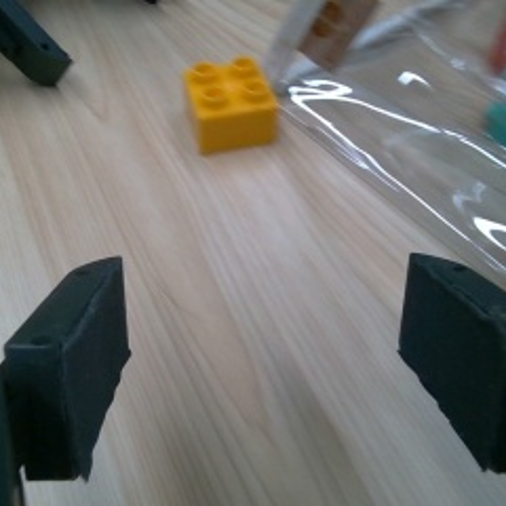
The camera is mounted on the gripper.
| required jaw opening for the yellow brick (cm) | 3 |
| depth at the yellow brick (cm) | 17 |
